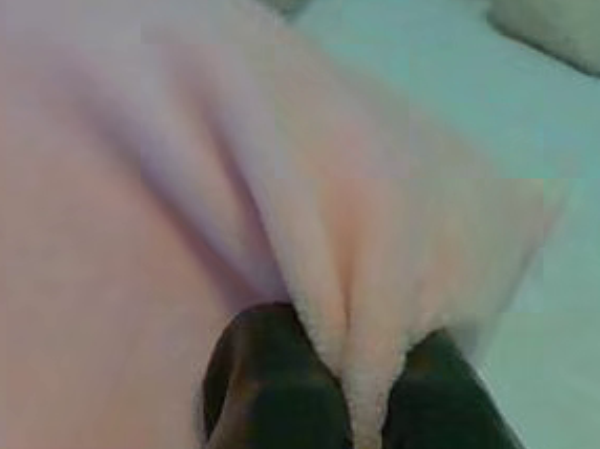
Query: Which is the more distant of the spot at pixel (466, 429) and the spot at pixel (225, 191)?
Result: spot at pixel (225, 191)
Query: what is distance of the spot at pixel (158, 139) to the camera
I need it in m. Digits only.
Result: 0.11
Query: Along the viewing direction, how far away is the spot at pixel (277, 110), in m? Digits only.
Result: 0.11
Query: From the camera's point of view, is the spot at pixel (210, 317) more than 0.04 m away?
Result: Yes.
Query: Tell me how far into the scene the spot at pixel (74, 263) sits, measured from the camera. I need it in m. Digits only.
Result: 0.10
Query: Please report the distance between the lens and the spot at pixel (470, 296). I need it in m. Digits only.
Result: 0.09
Query: Let me check the distance from the spot at pixel (466, 429) to the spot at pixel (158, 139). I need it in m. Digits only.
Result: 0.06
